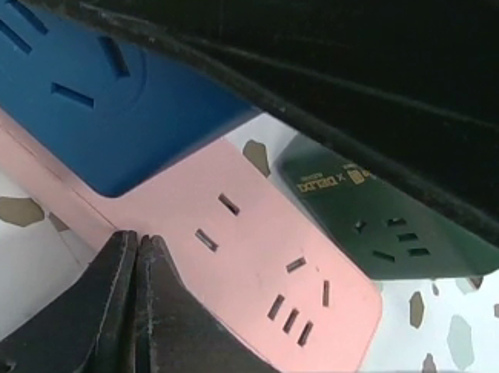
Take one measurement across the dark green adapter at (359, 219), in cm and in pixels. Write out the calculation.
Actual size ≈ 6.4 cm
Opposite edges: (283, 174), (460, 278)
Apparent size = √((460 - 283)² + (278 - 174)²) = 205 px
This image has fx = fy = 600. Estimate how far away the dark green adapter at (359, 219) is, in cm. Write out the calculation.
Depth = focal length · actual size / apparent size = 600 · 6.4 / 205 = 18.7 cm
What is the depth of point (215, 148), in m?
0.17
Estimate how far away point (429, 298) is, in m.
0.24
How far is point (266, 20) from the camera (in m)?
0.07
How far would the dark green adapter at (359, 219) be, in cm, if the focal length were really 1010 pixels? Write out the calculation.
Depth = focal length · actual size / apparent size = 1010 · 6.4 / 205 = 31.5 cm
